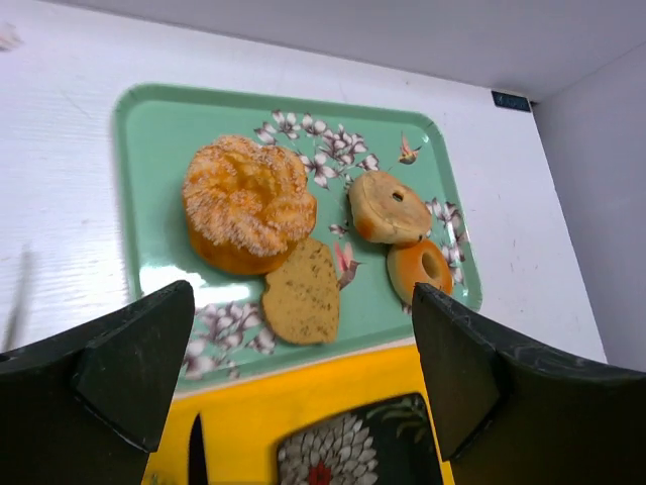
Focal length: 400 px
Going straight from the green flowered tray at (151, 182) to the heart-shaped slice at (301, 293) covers 189 mm.
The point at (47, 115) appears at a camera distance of 367 mm.
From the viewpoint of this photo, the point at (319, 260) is 436 mm away.
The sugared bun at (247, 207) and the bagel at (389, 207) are 178 mm apart.
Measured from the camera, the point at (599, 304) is 710 mm away.
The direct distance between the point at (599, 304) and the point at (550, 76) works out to 425 mm.
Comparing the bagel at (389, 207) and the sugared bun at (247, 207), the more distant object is the bagel.
